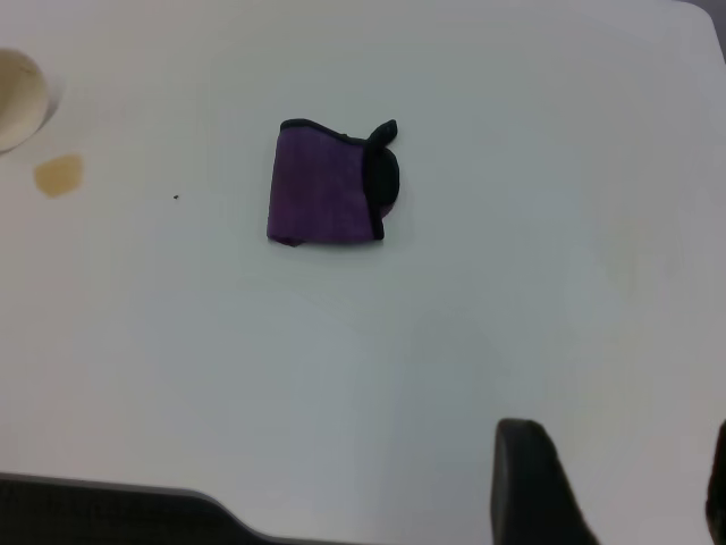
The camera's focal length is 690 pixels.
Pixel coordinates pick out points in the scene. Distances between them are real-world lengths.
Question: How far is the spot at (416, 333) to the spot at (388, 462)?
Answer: 10.4 centimetres.

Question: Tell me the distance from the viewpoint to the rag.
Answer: 57.6 centimetres.

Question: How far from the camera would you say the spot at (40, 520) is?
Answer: 44.9 centimetres.

